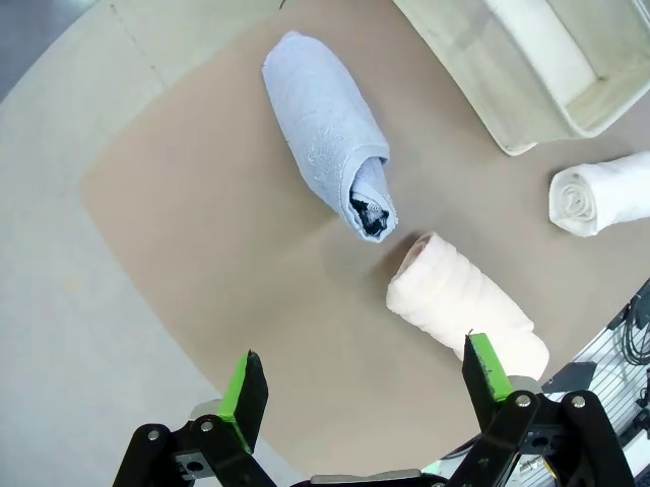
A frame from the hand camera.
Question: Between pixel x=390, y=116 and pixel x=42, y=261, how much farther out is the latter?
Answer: About 86.0 cm further away.

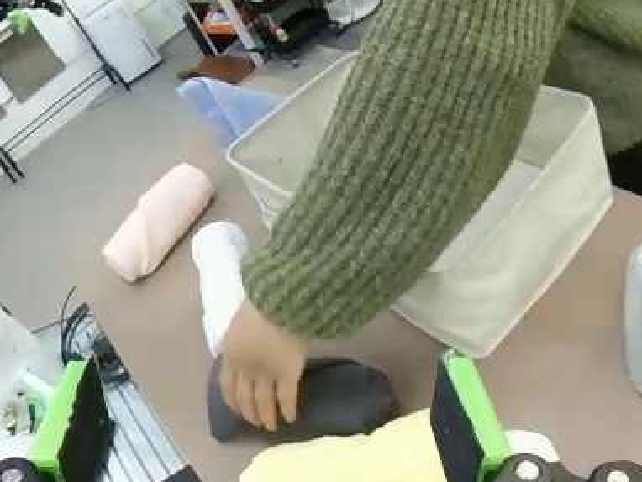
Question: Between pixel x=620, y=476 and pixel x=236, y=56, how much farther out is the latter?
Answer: About 353.4 cm further away.

